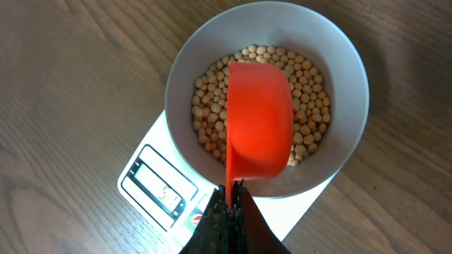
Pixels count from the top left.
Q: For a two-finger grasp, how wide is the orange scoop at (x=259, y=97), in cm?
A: 2.8cm
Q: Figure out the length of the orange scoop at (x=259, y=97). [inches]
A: 2.1in
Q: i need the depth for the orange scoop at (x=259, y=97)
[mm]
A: 98mm
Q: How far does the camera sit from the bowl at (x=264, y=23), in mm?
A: 153mm
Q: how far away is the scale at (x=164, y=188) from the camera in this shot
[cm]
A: 21.3cm
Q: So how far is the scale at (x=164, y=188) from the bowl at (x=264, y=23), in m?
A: 0.163m
